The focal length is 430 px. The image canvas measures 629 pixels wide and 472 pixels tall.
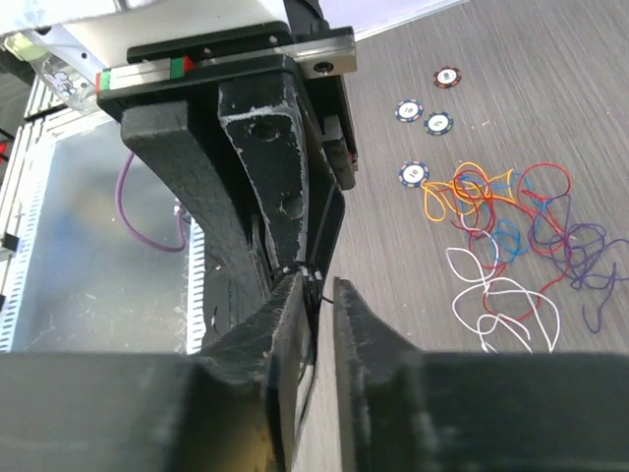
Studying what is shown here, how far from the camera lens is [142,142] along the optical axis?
12.5 cm

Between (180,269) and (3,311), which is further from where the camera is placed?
(3,311)

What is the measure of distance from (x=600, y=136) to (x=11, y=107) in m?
3.05

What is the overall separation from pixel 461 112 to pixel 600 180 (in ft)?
0.65

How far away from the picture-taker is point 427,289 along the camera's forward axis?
1.678ft

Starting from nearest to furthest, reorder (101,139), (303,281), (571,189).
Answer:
1. (303,281)
2. (571,189)
3. (101,139)

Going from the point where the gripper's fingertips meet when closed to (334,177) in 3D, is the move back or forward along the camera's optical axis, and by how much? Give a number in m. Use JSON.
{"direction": "forward", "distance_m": 0.029}

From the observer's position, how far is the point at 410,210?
0.56 metres

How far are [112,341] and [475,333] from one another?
0.51m

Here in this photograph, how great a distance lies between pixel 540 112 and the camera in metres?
0.55

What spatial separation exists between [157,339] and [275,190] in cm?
54.0

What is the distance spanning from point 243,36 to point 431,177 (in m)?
0.48

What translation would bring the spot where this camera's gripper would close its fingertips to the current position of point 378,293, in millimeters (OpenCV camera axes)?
(80, 55, 380)

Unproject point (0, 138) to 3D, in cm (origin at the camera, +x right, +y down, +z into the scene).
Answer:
(-177.4, -55.3, 242.9)

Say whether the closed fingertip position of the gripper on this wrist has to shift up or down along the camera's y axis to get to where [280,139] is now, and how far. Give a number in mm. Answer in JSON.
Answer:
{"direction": "up", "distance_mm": 46}

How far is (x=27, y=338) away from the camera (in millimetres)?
701

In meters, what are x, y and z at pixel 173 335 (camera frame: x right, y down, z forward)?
(-0.199, 0.141, 0.606)

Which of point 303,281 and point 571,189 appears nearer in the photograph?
point 303,281

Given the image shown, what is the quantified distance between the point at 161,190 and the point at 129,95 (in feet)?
2.11

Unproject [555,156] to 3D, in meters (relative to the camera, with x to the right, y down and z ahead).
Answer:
(0.303, -0.099, 0.523)

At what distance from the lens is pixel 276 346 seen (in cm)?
8.5

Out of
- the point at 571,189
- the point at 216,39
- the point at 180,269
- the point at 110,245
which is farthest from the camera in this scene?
the point at 110,245

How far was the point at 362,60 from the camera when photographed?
2.302 feet

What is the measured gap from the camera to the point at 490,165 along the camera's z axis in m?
0.55

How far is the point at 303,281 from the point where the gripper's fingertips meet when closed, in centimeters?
0.6

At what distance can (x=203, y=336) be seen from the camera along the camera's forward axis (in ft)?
1.93
